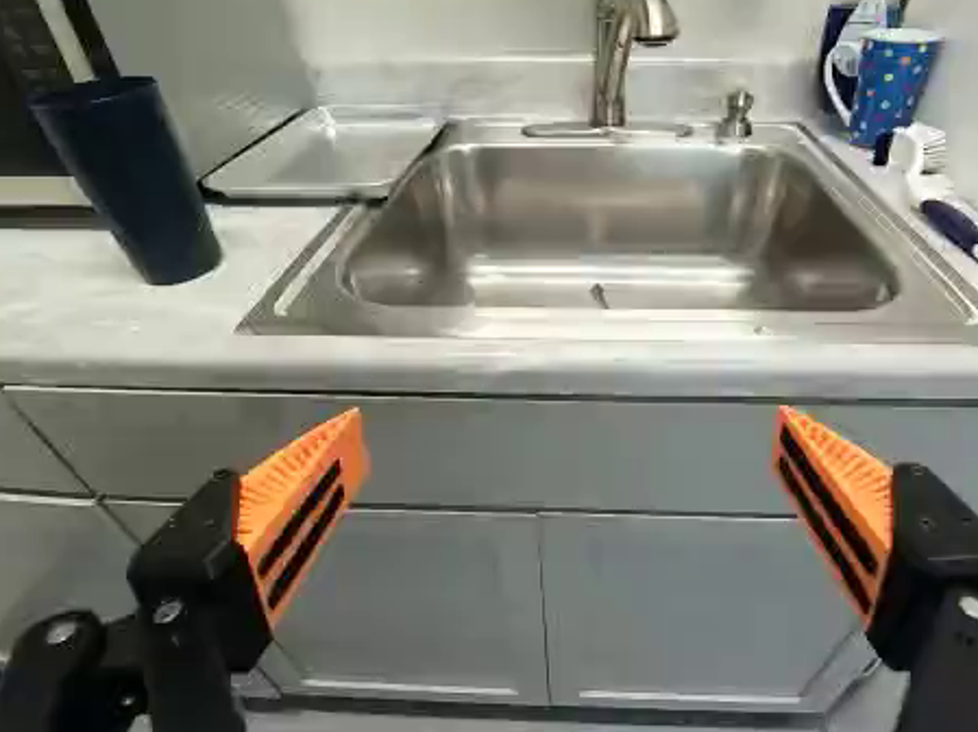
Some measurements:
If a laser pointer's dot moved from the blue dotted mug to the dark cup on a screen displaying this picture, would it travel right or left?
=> Left.
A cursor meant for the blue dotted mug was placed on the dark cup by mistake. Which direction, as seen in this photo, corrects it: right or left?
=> Right.
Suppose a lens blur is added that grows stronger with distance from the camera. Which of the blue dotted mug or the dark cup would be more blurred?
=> The blue dotted mug.
